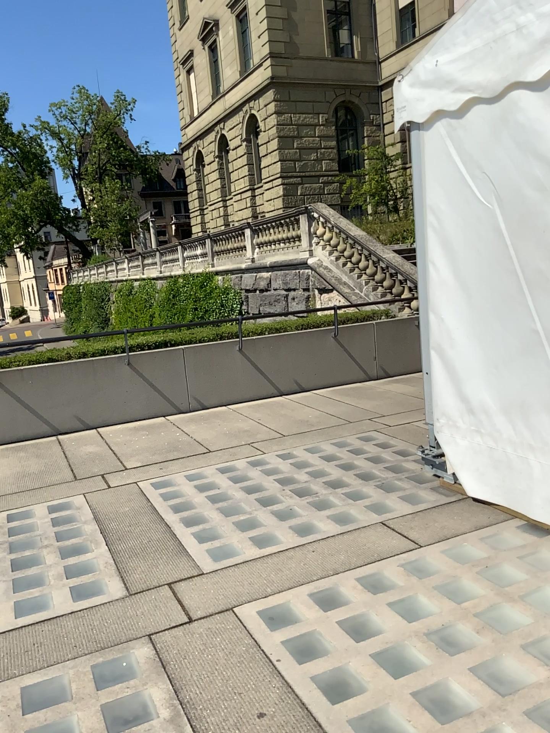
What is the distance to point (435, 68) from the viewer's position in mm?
3629

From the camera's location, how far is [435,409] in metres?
4.07

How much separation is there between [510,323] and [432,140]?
125cm

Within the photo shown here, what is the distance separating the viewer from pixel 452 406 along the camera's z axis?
3.95 meters

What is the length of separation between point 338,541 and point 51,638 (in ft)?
5.19

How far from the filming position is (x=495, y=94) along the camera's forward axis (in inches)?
129

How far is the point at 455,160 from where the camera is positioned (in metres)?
3.61

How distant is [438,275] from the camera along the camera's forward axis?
393 cm

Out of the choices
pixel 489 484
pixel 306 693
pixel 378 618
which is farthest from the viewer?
pixel 489 484

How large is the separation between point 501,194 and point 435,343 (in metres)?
1.05

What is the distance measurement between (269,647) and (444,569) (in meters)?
1.02

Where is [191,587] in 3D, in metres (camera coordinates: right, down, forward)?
(-0.42, 1.17, 3.11)

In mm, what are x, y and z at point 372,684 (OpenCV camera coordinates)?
(369, 1219, 2271)

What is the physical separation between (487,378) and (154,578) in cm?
224

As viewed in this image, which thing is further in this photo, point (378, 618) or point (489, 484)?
point (489, 484)

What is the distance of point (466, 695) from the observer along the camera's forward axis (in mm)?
2172

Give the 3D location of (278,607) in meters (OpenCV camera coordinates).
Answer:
(0.02, 1.16, 2.84)

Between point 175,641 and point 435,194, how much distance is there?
9.67 feet

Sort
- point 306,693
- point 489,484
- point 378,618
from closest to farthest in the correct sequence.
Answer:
point 306,693 < point 378,618 < point 489,484

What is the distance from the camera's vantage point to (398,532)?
3.53 meters

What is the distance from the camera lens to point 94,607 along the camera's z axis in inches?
117
